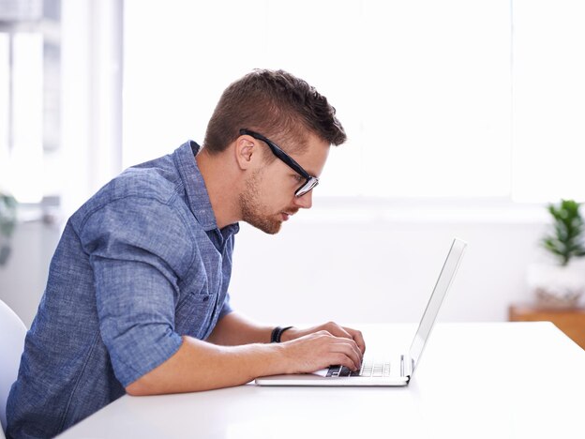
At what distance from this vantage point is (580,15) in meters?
4.09

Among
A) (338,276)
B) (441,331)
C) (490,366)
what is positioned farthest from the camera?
(338,276)

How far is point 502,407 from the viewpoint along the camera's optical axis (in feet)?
4.06

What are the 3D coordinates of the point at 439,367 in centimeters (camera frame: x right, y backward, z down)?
(28, -153, 28)

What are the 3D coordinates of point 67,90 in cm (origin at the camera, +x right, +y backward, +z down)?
(-112, -395, -64)

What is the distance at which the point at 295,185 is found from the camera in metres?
1.62

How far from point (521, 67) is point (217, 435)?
138 inches

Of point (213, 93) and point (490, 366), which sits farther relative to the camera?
point (213, 93)

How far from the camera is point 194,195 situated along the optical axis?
5.08ft

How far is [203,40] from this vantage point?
4.25 metres

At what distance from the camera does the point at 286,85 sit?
1.63 metres

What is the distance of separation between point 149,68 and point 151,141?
0.39 metres

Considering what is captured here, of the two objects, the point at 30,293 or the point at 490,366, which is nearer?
the point at 490,366

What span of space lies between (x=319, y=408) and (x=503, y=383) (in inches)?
15.1

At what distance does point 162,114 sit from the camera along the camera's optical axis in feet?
14.2

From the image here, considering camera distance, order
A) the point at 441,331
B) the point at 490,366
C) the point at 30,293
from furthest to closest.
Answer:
the point at 30,293, the point at 441,331, the point at 490,366

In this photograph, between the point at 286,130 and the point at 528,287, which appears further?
the point at 528,287

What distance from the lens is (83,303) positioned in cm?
145

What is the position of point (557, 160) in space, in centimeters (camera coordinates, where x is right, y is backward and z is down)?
(139, -417, -31)

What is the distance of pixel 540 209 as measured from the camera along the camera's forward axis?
4145mm

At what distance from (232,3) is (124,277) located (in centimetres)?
320

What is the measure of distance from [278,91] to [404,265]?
2606 mm

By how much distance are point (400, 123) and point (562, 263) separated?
110 cm
